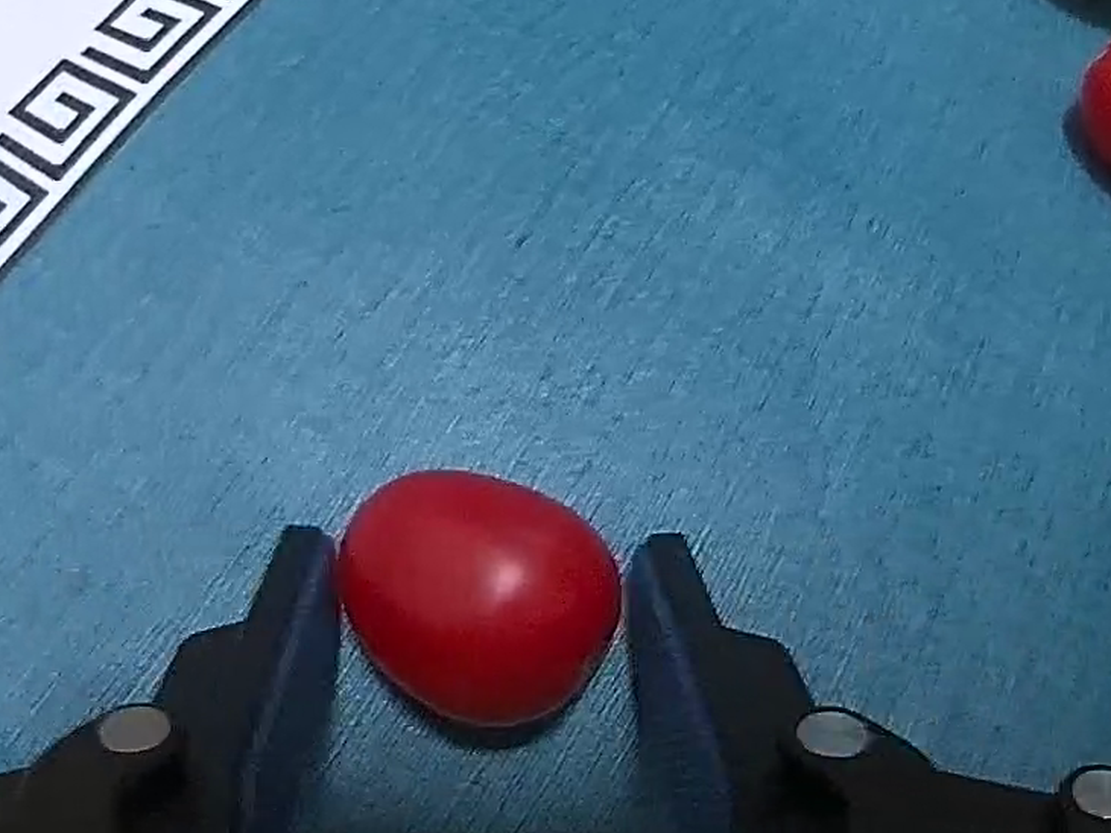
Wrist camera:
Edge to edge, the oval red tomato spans 3.6 centimetres.
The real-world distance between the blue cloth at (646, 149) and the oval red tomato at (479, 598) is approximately 8.8 centimetres.
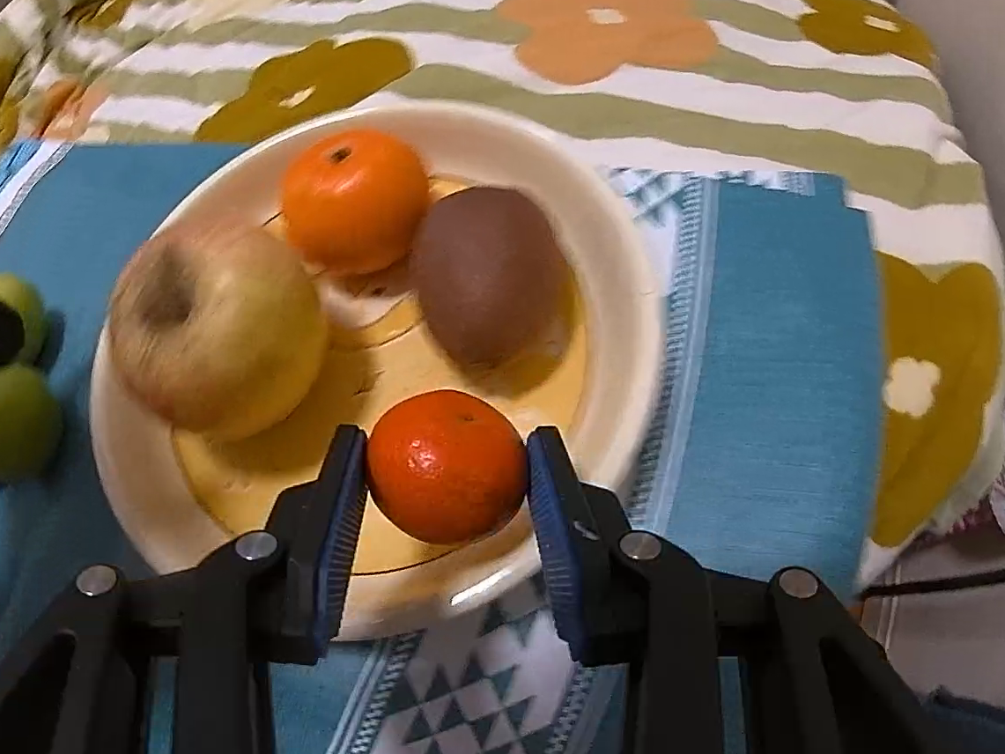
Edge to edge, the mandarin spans 3.3 centimetres.
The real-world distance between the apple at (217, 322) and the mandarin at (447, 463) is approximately 7.4 centimetres.
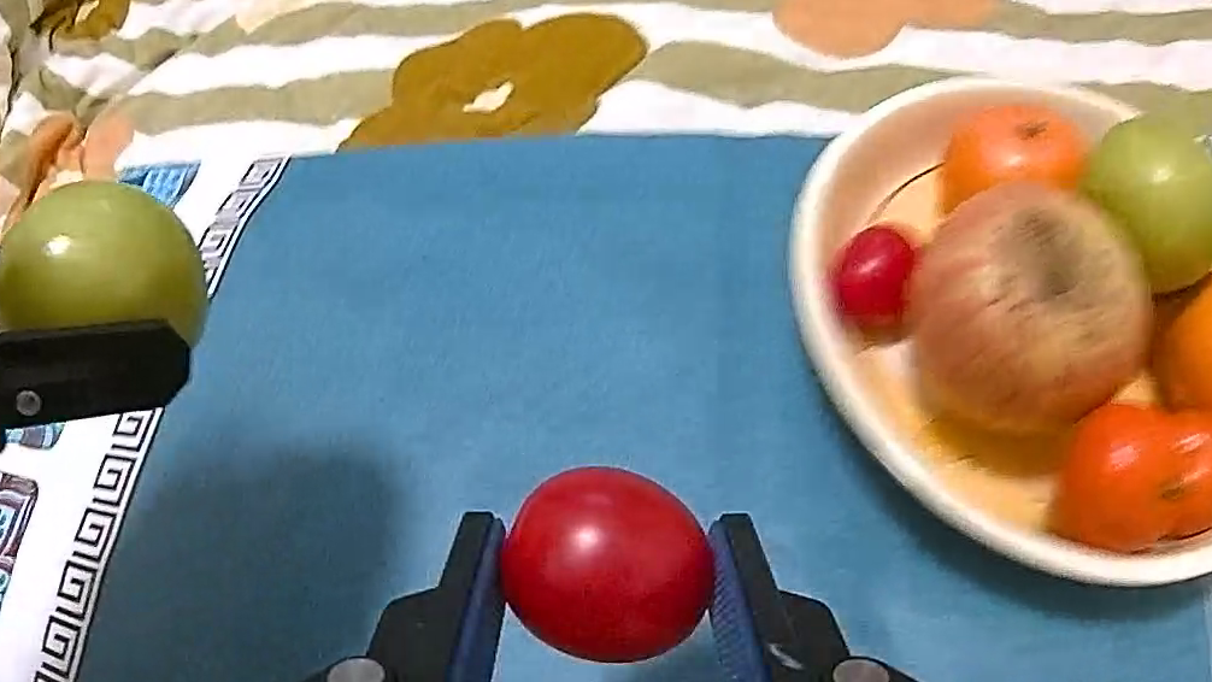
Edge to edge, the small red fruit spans 3.3 centimetres.
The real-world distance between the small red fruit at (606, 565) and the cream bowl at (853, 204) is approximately 18.6 centimetres.
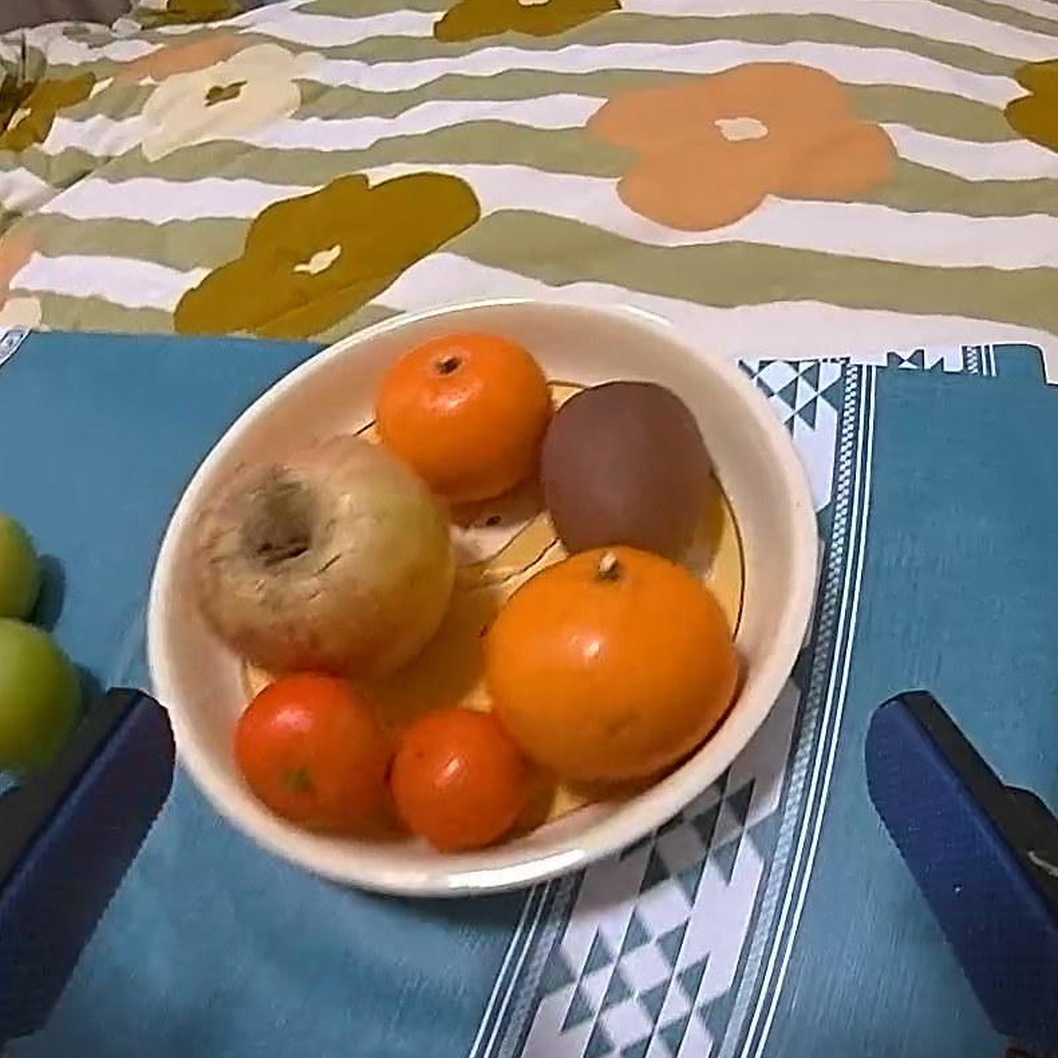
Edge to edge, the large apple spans 7.3 centimetres.
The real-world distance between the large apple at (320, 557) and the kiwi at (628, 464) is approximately 8.8 centimetres.
